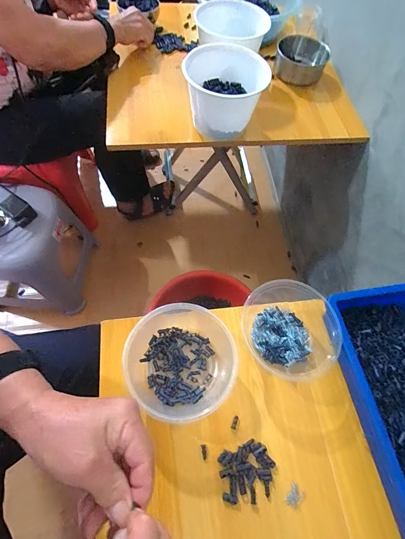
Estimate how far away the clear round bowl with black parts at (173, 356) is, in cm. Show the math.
Endpoints: (180, 303), (180, 423)
Physical span: about 16.3 cm
Span in pixels = 423 - 303 = 120 px
Focal length: about 280 px
Distance from the camera = focal length * physical span / span in pixels = 280 * 16.3 / 120 = 38.0 cm
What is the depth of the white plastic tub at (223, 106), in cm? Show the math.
Endpoints: (226, 43), (226, 141)
Physical span: about 20.9 cm
Span in pixels = 141 - 43 = 98 px
Distance from the camera = focal length * physical span / span in pixels = 280 * 20.9 / 98 = 59.7 cm
